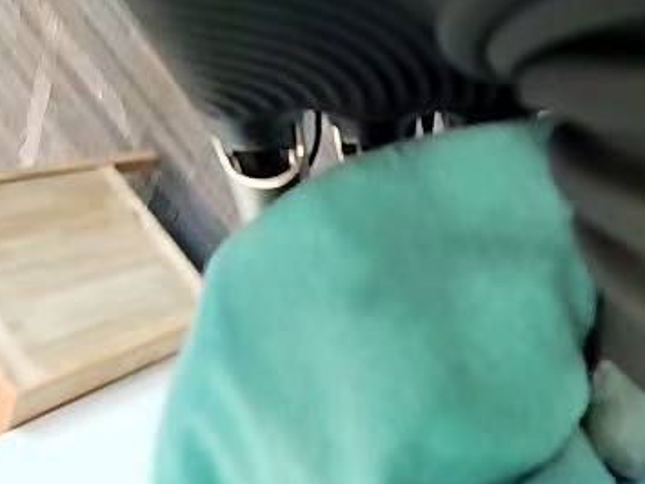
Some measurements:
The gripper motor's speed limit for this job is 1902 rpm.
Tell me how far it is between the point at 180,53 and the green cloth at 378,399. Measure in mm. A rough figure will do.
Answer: approx 59 mm
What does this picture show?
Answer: A blurry close-up of a teal-green cloth beneath dark ridged gripper parts, with a shallow wooden tray on a white surface to the left.
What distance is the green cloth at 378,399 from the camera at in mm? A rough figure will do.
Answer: I'd estimate 81 mm.
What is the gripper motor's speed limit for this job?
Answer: 1902 rpm
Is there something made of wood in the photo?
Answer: Yes, there is.
